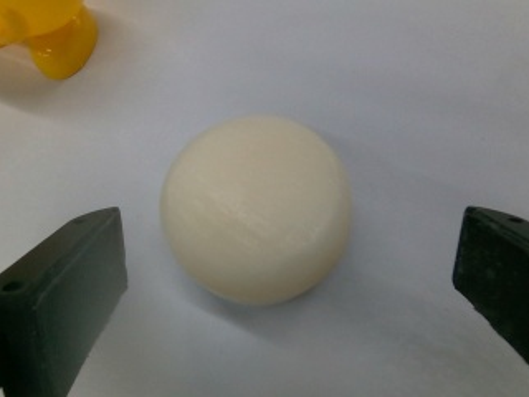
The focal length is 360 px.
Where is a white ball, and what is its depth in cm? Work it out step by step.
Position in the image: (257, 194)
Edge pixels: (161, 210), (349, 210)
Apparent span = 349 − 161 = 188 px
True span ≈ 6.3 cm
Distance from the camera = focal length × true span / apparent span = 360 × 6.3 / 188 = 12.1 cm
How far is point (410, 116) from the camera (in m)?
0.17
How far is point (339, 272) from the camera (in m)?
0.14
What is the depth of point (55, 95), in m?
0.20
